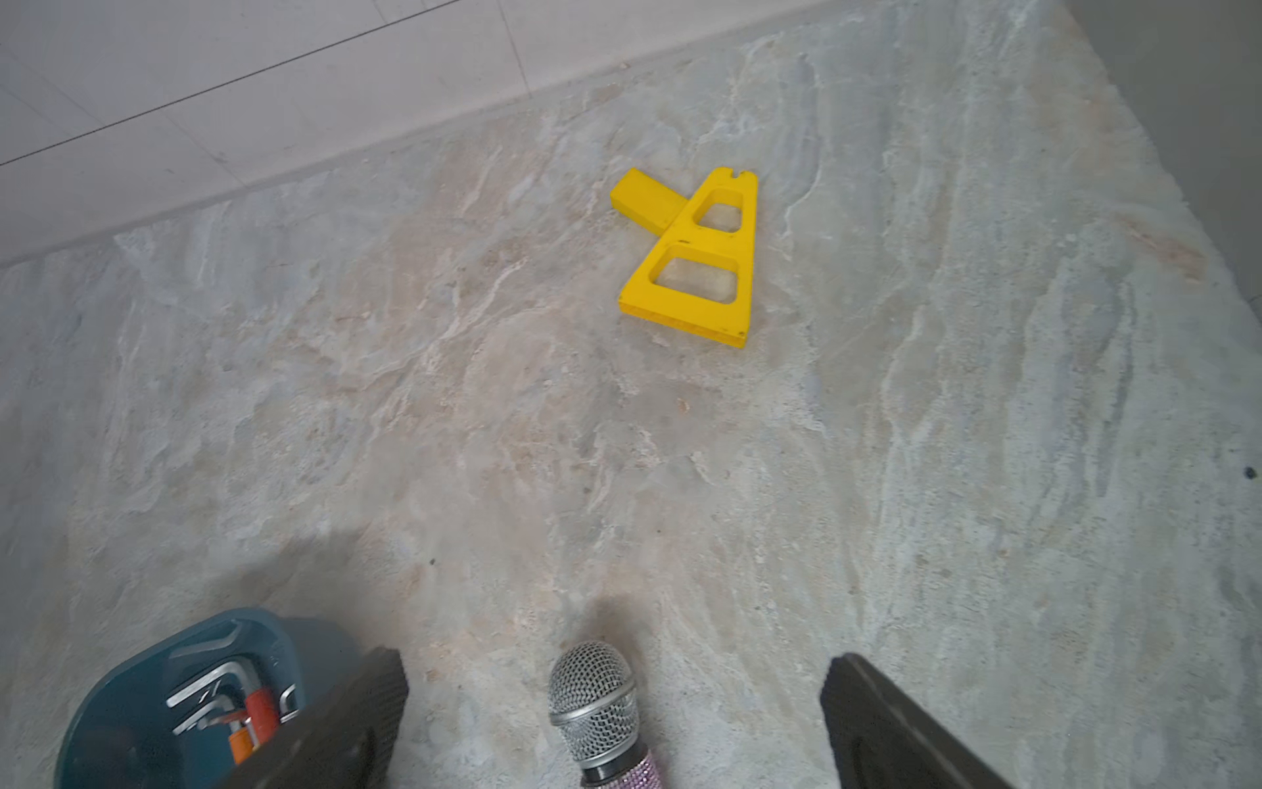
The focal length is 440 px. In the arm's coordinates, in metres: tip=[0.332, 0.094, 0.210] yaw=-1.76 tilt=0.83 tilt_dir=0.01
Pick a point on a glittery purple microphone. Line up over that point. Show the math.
Glittery purple microphone: at (592, 697)
Spot straight below the gripper: (683, 610)
Error right in the image: about -0.045 m
Error up in the image: about -0.037 m
Image right, in the arm's axes = (cos(yaw), sin(yaw)) = (cos(-1.76), sin(-1.76)) = (-0.188, -0.982)
Image up, in the arm's axes = (-sin(yaw), cos(yaw)) = (0.982, -0.188)
Move = error right * image right + error up * image up = -0.045 * (-0.188, -0.982) + (-0.037) * (0.982, -0.188) = (-0.028, 0.051) m
Goal = tip + move = (0.332, 0.094) + (-0.028, 0.051) = (0.304, 0.145) m
Distance to move = sqrt((-0.028)^2 + 0.051^2) = 0.058 m
Lined up to begin with (within 0.02 m)? 0.058 >= 0.02, so no
